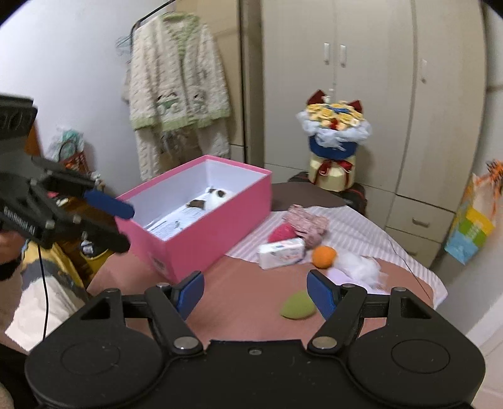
**Question:** If the orange ball and the flower bouquet swapped places, would the orange ball end up closer to the camera than it is now?
**Answer:** no

**Question:** Using a heat-style depth colormap where near is light and far is dark, would the orange ball or the flower bouquet be the lighter patch? Answer the orange ball or the flower bouquet.
**Answer:** the orange ball

**Question:** Which border of the image, left or right, is nearer to the flower bouquet?
**Answer:** right

